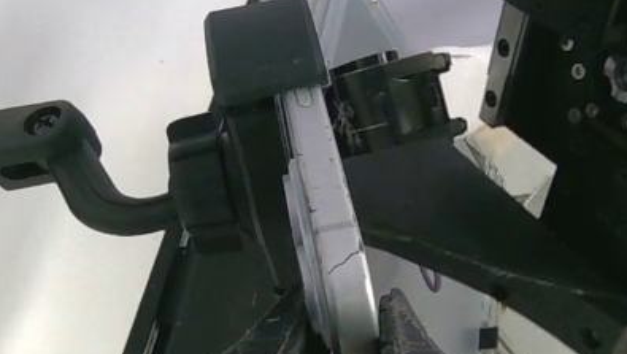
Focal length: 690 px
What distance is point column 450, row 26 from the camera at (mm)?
That's 837 mm.

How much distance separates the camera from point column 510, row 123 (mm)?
About 239 mm.

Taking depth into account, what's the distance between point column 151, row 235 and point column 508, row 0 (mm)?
It's about 293 mm.

